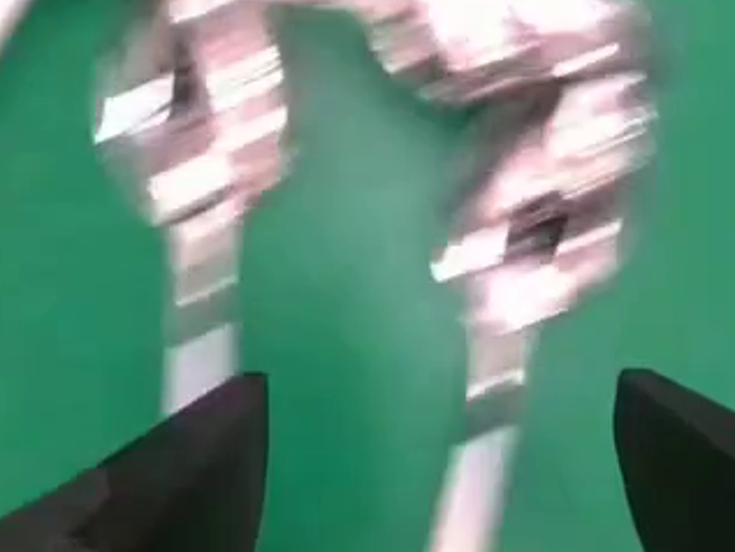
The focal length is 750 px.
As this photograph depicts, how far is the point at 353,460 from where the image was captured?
0.521 feet

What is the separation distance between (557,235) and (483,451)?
49mm

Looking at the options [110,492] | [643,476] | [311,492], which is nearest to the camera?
[110,492]

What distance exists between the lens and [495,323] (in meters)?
0.163

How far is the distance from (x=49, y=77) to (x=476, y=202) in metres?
0.097

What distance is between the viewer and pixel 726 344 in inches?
6.49

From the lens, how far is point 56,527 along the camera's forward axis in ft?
0.200

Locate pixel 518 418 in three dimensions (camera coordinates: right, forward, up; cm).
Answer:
(3.2, 16.1, -3.1)

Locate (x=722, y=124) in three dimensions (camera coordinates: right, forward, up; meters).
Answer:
(0.080, 0.169, 0.034)

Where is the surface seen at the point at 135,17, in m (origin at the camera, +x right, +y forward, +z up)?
(-0.051, 0.163, 0.056)

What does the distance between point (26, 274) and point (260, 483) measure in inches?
3.50

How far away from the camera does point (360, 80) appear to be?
165 millimetres

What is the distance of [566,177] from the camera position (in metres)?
0.163

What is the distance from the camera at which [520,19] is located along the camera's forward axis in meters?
0.154

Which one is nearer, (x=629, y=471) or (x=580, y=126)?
(x=629, y=471)

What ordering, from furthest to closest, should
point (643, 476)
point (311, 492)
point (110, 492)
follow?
point (311, 492)
point (643, 476)
point (110, 492)

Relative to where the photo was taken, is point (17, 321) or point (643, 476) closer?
point (643, 476)

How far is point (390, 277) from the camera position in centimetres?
16.3

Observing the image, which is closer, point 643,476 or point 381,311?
point 643,476

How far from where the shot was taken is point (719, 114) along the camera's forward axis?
16.9 centimetres

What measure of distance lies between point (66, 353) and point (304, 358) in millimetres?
50

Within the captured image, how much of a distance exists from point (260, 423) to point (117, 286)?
7.6 centimetres

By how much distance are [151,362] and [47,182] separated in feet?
0.148
